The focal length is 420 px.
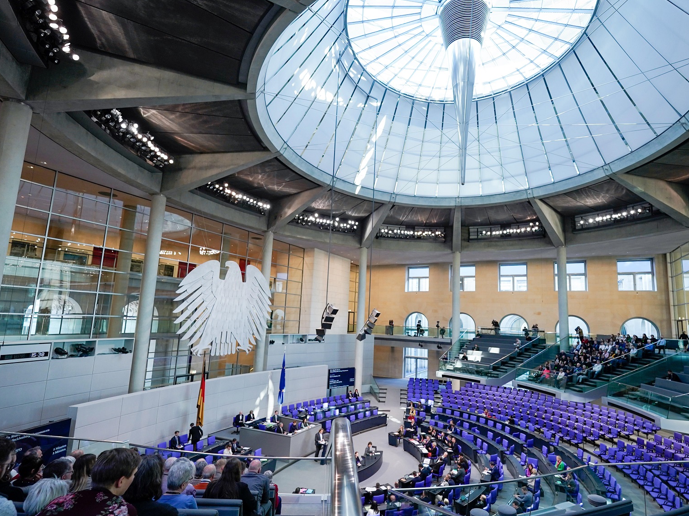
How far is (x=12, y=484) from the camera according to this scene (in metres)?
5.04

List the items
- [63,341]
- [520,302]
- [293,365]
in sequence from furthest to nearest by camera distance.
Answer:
[520,302]
[293,365]
[63,341]

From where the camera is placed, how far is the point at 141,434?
1587 cm

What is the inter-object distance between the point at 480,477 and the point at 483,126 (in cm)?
1572

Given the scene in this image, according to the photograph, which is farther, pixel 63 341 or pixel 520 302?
pixel 520 302

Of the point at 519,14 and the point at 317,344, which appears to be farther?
the point at 317,344

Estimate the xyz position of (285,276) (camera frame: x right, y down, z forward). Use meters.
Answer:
(-3.47, 1.15, 26.14)

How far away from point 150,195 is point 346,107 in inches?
345

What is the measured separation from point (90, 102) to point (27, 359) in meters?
7.75

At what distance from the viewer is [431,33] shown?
17.0m

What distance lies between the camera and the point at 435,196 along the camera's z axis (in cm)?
2285

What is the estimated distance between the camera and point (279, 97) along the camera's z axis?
50.5ft

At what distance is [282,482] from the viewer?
24.8 feet

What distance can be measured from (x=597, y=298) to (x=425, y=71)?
18.7 m

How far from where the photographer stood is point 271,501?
542 cm

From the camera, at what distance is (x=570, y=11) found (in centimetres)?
1490

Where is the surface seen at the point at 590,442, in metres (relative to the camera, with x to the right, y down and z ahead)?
(8.45, 6.33, 13.54)

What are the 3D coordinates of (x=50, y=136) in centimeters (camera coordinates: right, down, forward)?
(-792, -328, 1252)

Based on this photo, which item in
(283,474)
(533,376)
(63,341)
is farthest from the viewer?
(533,376)

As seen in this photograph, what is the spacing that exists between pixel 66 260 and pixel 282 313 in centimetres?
1220

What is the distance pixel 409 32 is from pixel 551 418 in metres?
16.1

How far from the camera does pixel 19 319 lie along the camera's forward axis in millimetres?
13760
